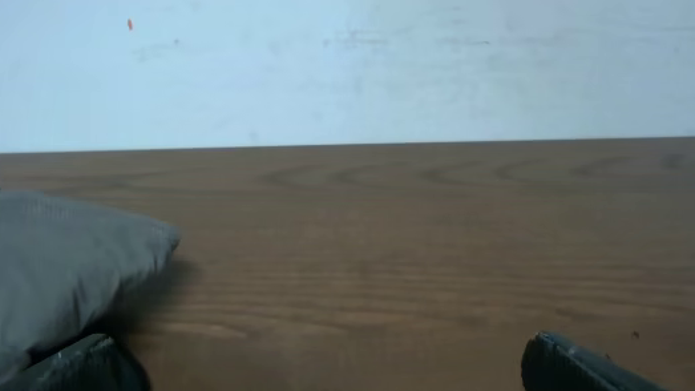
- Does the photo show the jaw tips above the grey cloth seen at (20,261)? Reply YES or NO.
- NO
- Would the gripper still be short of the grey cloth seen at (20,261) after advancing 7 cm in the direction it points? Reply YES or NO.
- YES
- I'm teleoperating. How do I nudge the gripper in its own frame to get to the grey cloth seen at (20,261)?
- Left by 0.153 m / down by 0.049 m / forward by 0.110 m
